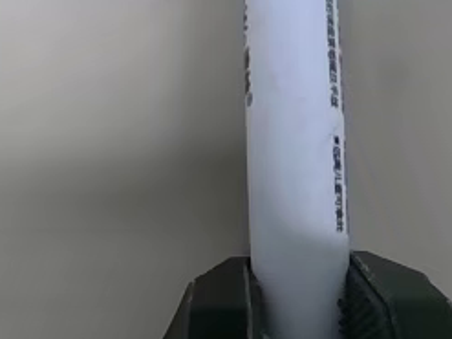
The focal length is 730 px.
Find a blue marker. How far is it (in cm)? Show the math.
Position in the image: (293, 123)
Edges: (249, 217), (344, 212)
Size in pixels = √((344 - 249)² + (217 - 212)²) = 95 px
Real size ≈ 1.2 cm
Depth = focal length × real size / size in pixels = 730 × 1.2 / 95 = 9.2 cm
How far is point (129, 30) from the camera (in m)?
0.116
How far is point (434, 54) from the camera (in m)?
0.109
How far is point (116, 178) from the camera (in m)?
0.114
